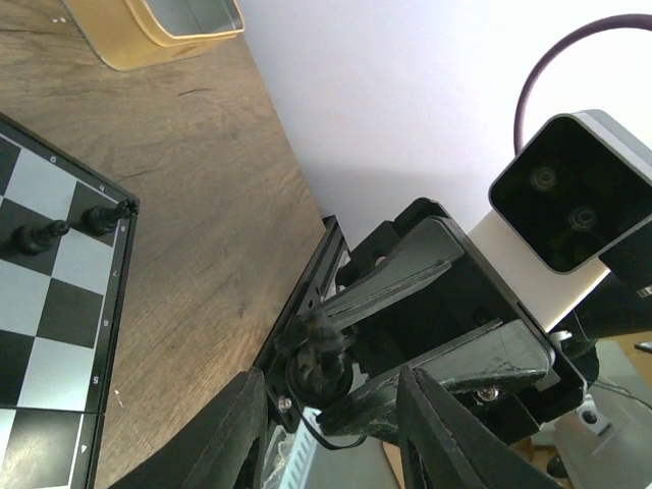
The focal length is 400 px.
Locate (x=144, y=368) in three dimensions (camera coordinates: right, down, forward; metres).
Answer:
(-0.123, 0.080, 0.263)

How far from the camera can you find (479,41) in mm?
565

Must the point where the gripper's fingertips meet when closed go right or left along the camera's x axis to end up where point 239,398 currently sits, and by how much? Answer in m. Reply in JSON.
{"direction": "left", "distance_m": 0.018}

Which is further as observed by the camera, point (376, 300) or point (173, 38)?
point (173, 38)

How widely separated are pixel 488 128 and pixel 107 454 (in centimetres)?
61.5

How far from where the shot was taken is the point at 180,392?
0.286 m

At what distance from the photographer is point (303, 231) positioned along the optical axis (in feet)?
1.895

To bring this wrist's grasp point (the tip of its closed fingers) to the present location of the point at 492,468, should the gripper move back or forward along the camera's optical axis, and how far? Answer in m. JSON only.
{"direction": "back", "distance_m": 0.042}

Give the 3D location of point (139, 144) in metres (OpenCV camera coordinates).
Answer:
(-0.152, -0.083, 0.316)

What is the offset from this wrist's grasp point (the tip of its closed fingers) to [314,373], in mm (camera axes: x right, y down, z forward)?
(-4, -5, -1)

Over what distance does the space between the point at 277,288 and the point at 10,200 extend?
0.959 feet

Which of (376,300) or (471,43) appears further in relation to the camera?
(471,43)

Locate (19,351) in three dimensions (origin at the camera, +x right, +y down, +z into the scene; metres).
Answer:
(-0.144, 0.048, 0.183)

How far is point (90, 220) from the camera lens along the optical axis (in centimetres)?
23.4

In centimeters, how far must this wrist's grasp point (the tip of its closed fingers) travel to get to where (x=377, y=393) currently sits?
1.2

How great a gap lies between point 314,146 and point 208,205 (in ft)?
1.096

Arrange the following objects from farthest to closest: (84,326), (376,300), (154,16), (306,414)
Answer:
(306,414) > (154,16) > (84,326) > (376,300)

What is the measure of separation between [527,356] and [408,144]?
0.560 meters

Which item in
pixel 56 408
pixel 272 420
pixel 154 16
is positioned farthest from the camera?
pixel 272 420

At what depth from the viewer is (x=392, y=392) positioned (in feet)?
0.332

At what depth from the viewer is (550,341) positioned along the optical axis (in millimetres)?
146

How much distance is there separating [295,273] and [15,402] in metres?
0.357

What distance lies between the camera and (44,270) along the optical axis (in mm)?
203

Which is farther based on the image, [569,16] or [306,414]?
[569,16]

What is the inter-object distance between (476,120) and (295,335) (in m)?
0.600

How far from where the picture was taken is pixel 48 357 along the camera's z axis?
0.636 feet

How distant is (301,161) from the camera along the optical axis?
689 mm
